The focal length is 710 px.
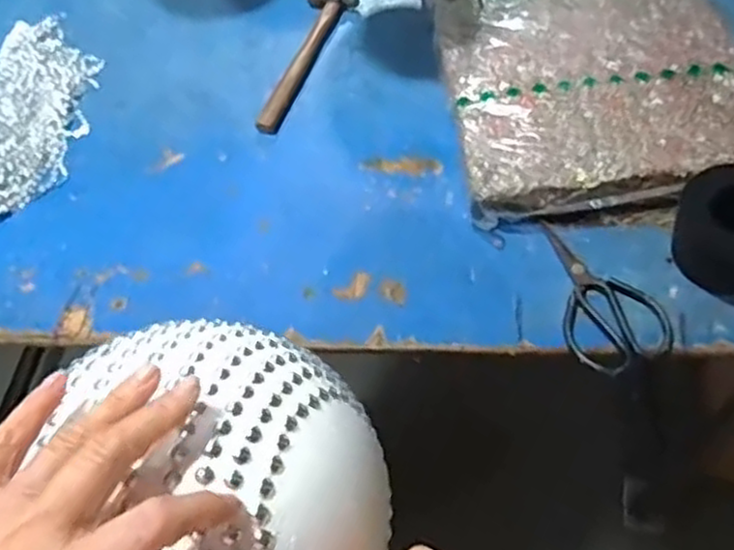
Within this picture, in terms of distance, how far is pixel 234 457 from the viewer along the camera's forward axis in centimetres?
30.2

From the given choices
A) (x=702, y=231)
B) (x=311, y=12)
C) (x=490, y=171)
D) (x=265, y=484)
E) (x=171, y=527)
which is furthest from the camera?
(x=311, y=12)

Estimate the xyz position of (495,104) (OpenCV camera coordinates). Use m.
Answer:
(0.150, -0.199, 0.812)

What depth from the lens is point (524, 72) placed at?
2.771 ft

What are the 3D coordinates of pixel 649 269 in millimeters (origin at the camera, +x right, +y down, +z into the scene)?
(298, -7, 735)

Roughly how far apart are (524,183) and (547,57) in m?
0.207

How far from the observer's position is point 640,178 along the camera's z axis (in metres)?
0.737

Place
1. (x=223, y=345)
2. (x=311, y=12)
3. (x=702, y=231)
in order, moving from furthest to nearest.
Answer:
(x=311, y=12), (x=702, y=231), (x=223, y=345)

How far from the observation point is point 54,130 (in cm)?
93.3

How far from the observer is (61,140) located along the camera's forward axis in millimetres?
928

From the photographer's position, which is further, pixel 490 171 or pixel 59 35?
pixel 59 35

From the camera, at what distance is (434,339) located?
71.5 cm

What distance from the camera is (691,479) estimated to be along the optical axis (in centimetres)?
118.2

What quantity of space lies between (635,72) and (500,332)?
1.216ft

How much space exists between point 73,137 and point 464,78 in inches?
20.31

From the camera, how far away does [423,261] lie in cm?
77.1

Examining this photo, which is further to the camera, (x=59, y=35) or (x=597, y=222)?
(x=59, y=35)

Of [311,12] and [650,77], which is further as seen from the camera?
[311,12]

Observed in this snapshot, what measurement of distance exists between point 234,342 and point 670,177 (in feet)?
1.848

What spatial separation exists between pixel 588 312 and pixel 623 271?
2.65 inches

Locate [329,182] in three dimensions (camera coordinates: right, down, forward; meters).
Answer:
(-0.045, -0.112, 0.850)

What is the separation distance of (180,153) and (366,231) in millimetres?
280

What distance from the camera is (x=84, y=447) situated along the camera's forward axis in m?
0.270
